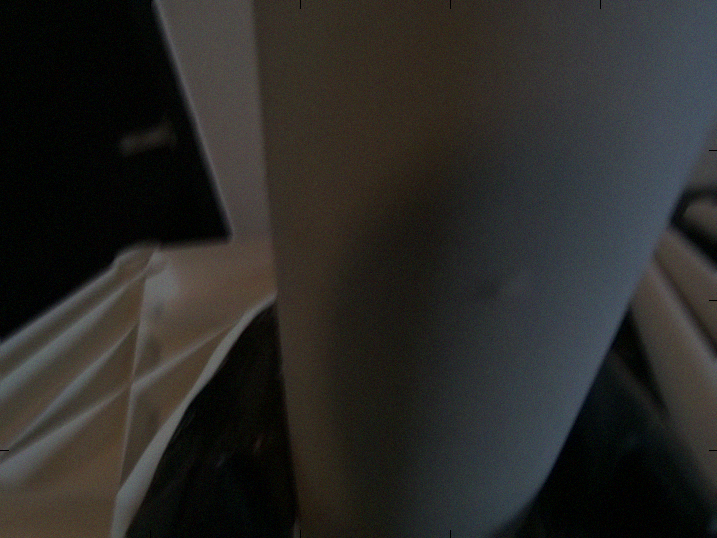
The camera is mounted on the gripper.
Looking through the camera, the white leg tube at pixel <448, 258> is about 5.2 centimeters away.
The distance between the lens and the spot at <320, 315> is 6.0 centimeters.
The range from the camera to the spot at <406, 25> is 4.3 centimeters.
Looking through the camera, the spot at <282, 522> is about 6.3 centimeters away.
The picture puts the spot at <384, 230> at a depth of 5.2 centimeters.
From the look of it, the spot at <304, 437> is 6.2 centimeters from the camera.
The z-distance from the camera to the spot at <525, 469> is 5.7 centimeters.
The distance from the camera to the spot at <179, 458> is 5.9 centimeters.
